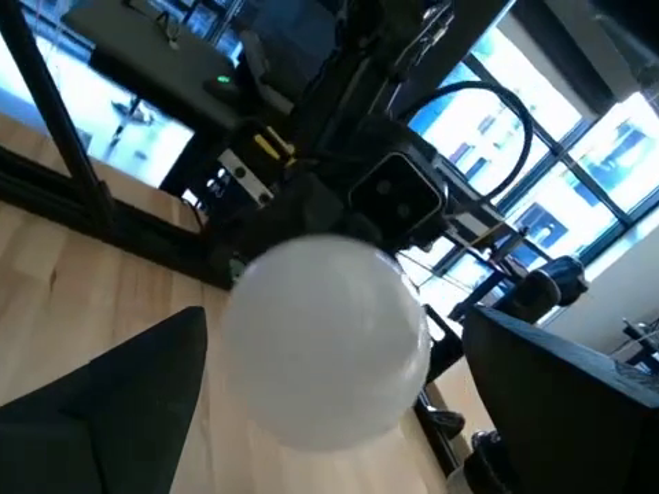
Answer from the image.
Question: Now find how far the surface at [10, 474] is from the white globe at [327, 336]. Use a full sentence.
Answer: The estimated distance from the surface at [10, 474] to the white globe at [327, 336] is 0.071 m.

Question: What depth does the camera see the white globe at [327, 336] at? Use a full sentence.
Answer: From where the picture was taken, the white globe at [327, 336] is about 0.106 m away.

Question: For the surface at [306, 324] and the surface at [140, 202], which is farther from the camera? Use a full sentence.
Answer: For the surface at [306, 324] versus the surface at [140, 202], the deeper object is the surface at [140, 202].

